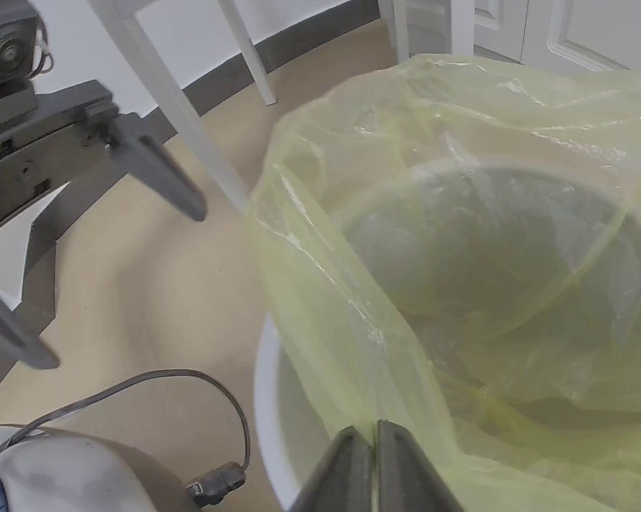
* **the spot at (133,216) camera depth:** 66.8cm
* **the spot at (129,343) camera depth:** 48.9cm
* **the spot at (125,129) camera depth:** 14.2cm
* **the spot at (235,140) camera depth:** 68.3cm
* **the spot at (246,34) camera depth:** 58.0cm
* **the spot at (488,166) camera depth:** 14.4cm
